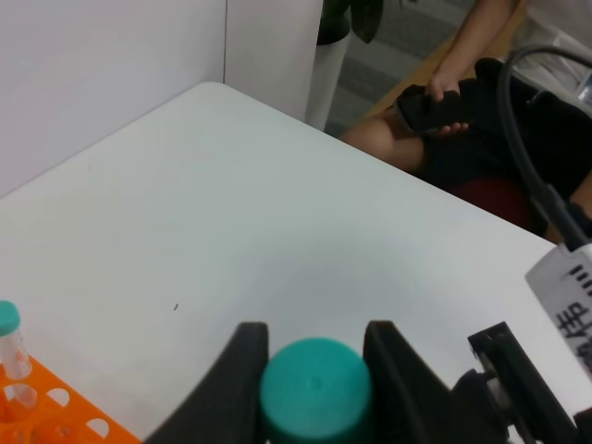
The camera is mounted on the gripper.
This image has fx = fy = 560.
camera-to-pixel column 102, row 425 distance: 315 mm
camera-to-pixel column 297, row 404 distance: 85 mm
camera-to-pixel column 94, row 360 distance: 361 mm
camera-to-pixel column 220, row 273 distance: 431 mm
camera-to-pixel column 129, row 178 distance: 489 mm
camera-to-pixel column 215, row 41 distance: 633 mm
